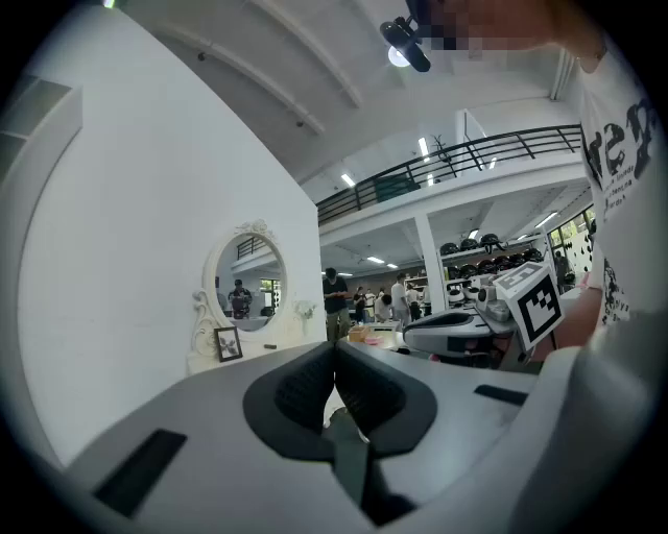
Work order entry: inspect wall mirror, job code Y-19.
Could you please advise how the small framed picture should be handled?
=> Please grip it gently by its frame and avoid pressing on the front of the picture.
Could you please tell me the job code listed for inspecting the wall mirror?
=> The job code listed is Y-19.
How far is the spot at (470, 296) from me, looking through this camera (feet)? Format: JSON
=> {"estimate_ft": 7.4}
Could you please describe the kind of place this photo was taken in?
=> It is a large indoor space with white walls and an upper level overlooking the floor.
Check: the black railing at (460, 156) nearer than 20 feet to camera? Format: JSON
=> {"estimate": true}
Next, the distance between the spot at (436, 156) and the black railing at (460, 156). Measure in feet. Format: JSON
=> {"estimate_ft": 1.9}
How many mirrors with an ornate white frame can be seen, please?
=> There is one mirror with an ornate white frame.
